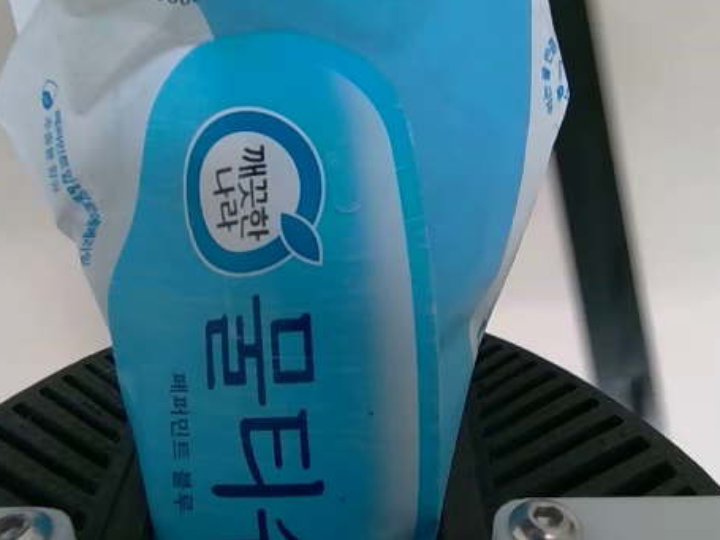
Of the pack seen at [282, 284] and the spot at pixel [46, 263], which sits deeper in the scene?

The spot at pixel [46, 263]

Of the spot at pixel [668, 114] and the spot at pixel [318, 263], which sits deeper in the scene?

The spot at pixel [668, 114]

Of the spot at pixel [59, 315] and the spot at pixel [641, 523], which sits deeper in the scene?

The spot at pixel [59, 315]

From this vantage point, how far off is the spot at pixel [87, 472] in centimeters? Say it as you would aloud.

Eight centimetres

Say how far the spot at pixel [87, 472] is from the pack seen at [282, 284]. (Unit: centimeters) Say it as you would aloud.

Three centimetres

Not the pixel distance, the real one: how far is the spot at pixel [46, 263] from the spot at pixel [318, 263] in centimeters? Say it as you would aloud.

Fourteen centimetres

From where this photo was taken, how far away is the spot at pixel [234, 255] in centimeters? Say it as you would aloud.

Seven centimetres

Give me the direct distance from the spot at pixel [59, 315] to the spot at pixel [234, 255]. (Unit: centimeters) Say it as you would aloud.

Thirteen centimetres

